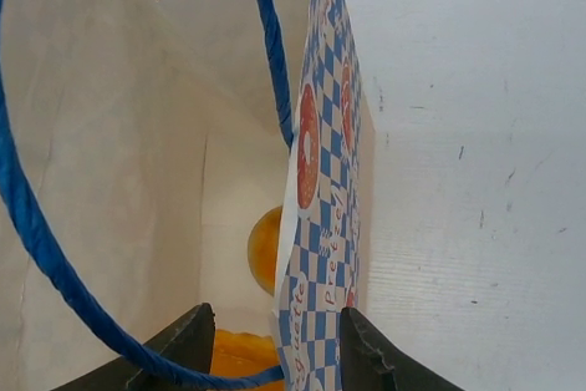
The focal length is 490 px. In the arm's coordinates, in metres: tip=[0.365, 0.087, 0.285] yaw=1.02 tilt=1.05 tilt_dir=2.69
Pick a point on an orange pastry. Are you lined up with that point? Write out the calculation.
Orange pastry: at (263, 243)
Where the gripper would land if lowered vertically: (274, 318)
Offset right in the image ≈ -0.057 m
Offset up in the image ≈ 0.070 m
Image right, in the arm's axes = (cos(yaw), sin(yaw)) = (cos(1.02), sin(1.02)) = (0.523, 0.852)
Image up, in the arm's axes = (-sin(yaw), cos(yaw)) = (-0.852, 0.523)
Move = offset right × image right + offset up × image up = -0.057 × (0.523, 0.852) + 0.070 × (-0.852, 0.523) = (-0.089, -0.012) m
Goal = tip + move = (0.365, 0.087) + (-0.089, -0.012) = (0.276, 0.075) m
Length of the move = √((-0.089)² + (-0.012)²) = 0.090 m
Lined up (within 0.02 m)? 0.090 ≥ 0.02, so no
